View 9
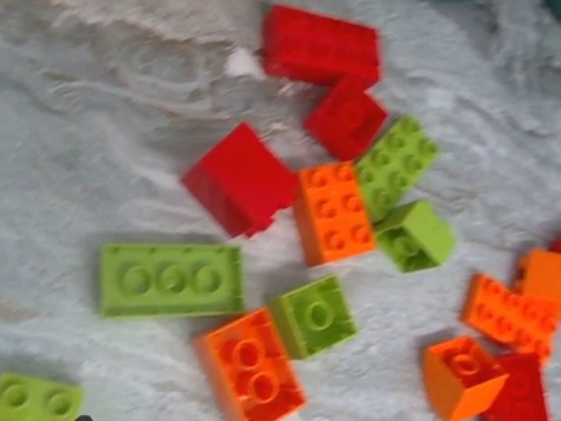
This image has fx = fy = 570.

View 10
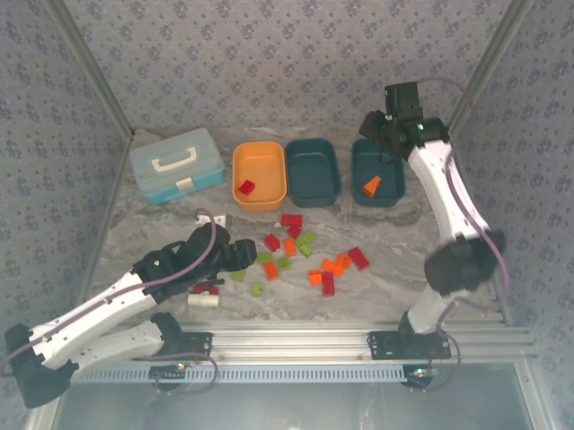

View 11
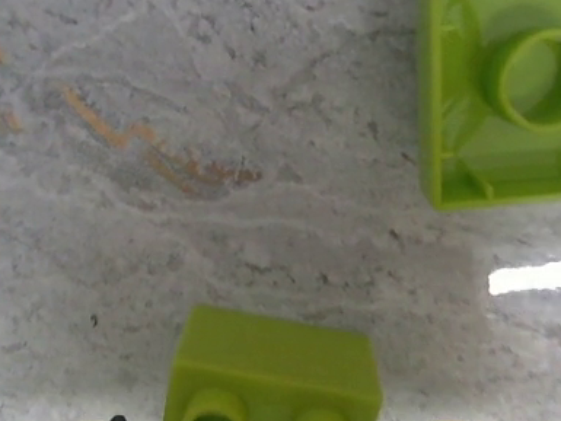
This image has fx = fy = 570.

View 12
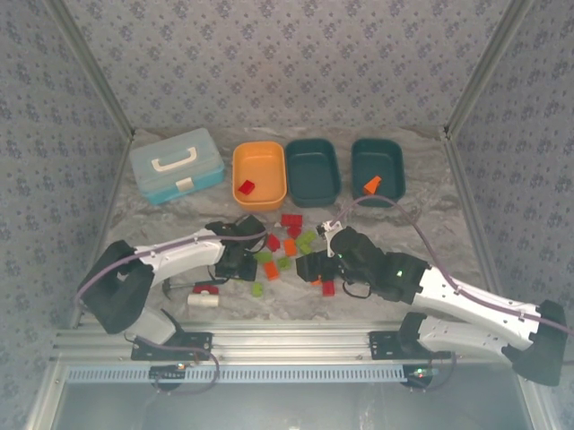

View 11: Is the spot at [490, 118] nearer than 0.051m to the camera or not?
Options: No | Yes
No
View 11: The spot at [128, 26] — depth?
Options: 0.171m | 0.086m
0.086m
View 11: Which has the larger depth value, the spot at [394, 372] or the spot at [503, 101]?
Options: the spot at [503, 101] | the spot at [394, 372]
the spot at [394, 372]
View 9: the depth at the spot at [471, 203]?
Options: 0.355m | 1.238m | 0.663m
0.355m
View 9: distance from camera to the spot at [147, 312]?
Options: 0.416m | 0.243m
0.243m
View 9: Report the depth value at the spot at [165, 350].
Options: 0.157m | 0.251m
0.251m
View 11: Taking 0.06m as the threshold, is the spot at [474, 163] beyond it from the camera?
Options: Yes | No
Yes
